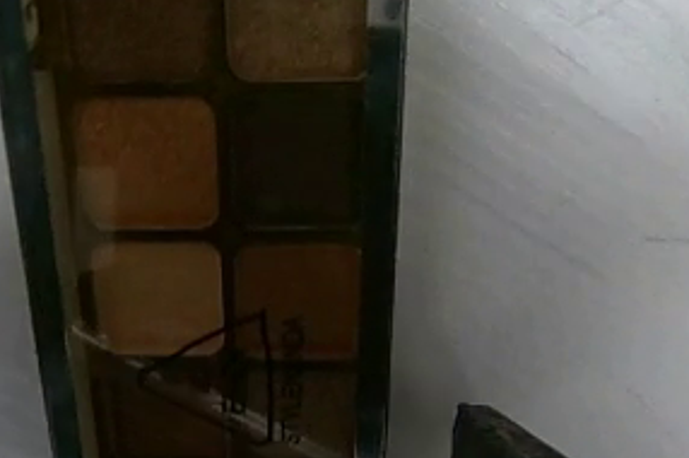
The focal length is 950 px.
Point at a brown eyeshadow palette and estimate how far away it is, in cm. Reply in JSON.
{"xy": [198, 59], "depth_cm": 12.1}
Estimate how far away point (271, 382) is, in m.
0.144
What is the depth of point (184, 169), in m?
0.129
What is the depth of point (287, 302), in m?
0.138
